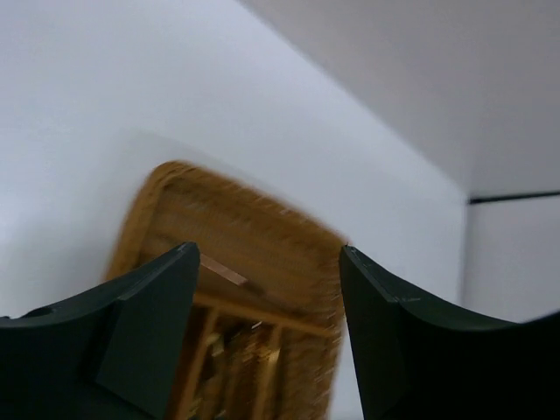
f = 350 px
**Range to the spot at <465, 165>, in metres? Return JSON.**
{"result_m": 0.725}

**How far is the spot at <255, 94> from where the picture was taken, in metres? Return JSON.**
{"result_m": 0.467}

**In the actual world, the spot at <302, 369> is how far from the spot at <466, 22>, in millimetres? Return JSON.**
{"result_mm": 482}

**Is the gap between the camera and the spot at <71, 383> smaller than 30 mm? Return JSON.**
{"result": false}

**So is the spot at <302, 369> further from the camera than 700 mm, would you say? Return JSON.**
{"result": false}

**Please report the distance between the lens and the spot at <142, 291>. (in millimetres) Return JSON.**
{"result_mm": 91}

